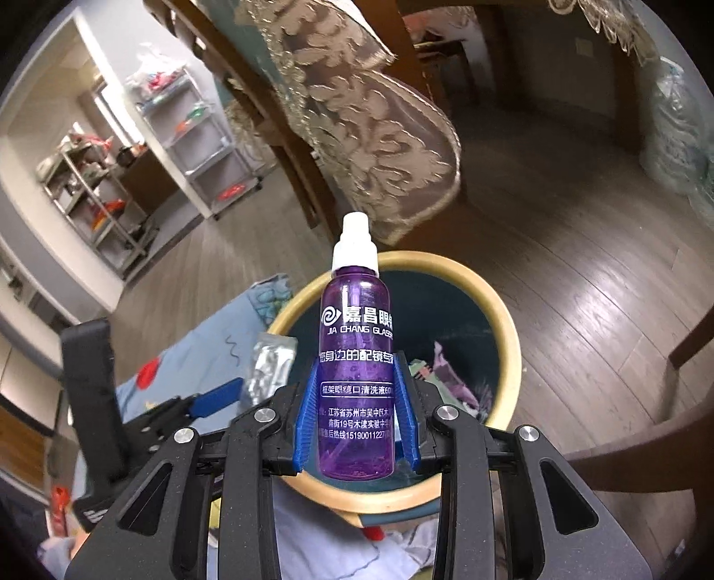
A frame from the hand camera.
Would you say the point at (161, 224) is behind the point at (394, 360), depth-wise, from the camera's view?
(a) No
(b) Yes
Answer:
(b) Yes
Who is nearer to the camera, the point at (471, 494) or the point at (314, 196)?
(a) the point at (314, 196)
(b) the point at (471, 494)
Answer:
(b) the point at (471, 494)
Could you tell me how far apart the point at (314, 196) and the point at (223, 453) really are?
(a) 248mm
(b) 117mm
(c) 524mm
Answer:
(c) 524mm
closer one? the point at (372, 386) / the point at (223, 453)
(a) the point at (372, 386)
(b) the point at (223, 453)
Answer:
(b) the point at (223, 453)
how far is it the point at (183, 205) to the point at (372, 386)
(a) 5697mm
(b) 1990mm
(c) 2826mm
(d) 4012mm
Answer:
(c) 2826mm
